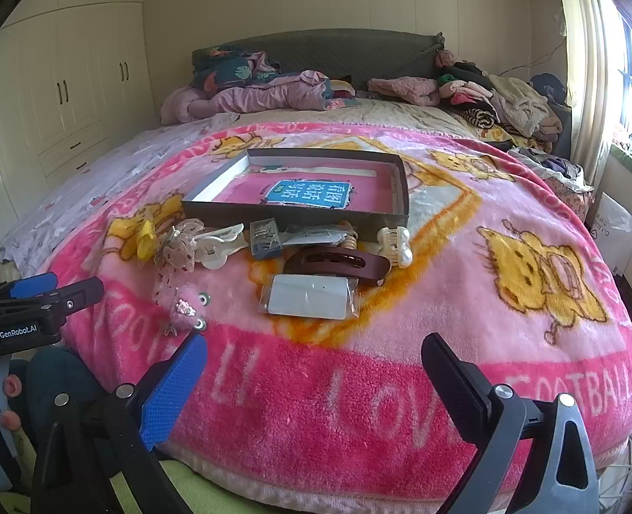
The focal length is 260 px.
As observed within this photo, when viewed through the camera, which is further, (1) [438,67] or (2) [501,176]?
(1) [438,67]

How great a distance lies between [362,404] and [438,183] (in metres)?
0.397

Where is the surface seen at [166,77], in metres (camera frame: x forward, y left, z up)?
(1.967, 1.577, 1.914)

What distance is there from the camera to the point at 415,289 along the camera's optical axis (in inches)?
9.58

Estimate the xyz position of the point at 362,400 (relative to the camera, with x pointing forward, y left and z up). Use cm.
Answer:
(17.0, -3.4, -10.5)

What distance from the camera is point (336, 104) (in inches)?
48.26

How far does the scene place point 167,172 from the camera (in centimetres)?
53.5

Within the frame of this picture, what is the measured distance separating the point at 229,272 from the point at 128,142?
4.864 feet

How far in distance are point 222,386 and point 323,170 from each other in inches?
15.48

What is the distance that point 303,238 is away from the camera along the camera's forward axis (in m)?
0.276

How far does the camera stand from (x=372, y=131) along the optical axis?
72.3 centimetres

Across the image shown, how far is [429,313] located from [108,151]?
2788 mm

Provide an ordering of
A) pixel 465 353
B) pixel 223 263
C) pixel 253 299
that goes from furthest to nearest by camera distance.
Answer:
pixel 223 263 → pixel 253 299 → pixel 465 353

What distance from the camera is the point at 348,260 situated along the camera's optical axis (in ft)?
0.849

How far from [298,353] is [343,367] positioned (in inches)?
1.52

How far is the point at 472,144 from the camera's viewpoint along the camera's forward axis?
63.7cm

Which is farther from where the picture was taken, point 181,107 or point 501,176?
point 181,107

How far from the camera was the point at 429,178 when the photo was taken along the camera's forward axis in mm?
443

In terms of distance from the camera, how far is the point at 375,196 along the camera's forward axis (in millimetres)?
388

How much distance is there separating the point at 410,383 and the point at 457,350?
0.051 metres

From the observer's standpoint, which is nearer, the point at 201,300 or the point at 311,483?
the point at 311,483

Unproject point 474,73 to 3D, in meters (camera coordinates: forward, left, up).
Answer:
(1.273, -1.130, 1.313)

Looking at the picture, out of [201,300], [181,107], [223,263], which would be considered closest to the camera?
[201,300]
